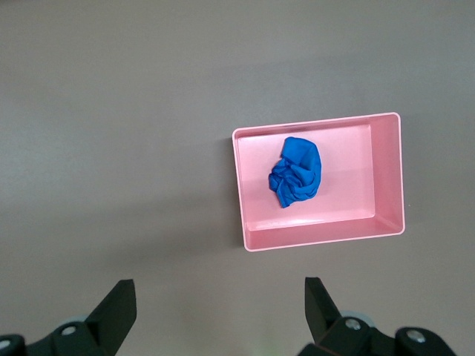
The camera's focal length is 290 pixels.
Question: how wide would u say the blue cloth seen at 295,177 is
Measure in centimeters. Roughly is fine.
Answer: around 10 centimeters

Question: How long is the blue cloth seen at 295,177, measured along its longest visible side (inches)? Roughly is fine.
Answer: around 6 inches

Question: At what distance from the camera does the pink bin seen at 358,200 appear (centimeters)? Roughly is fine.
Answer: around 65 centimeters

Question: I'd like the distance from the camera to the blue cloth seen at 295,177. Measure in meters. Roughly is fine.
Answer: around 0.60 meters

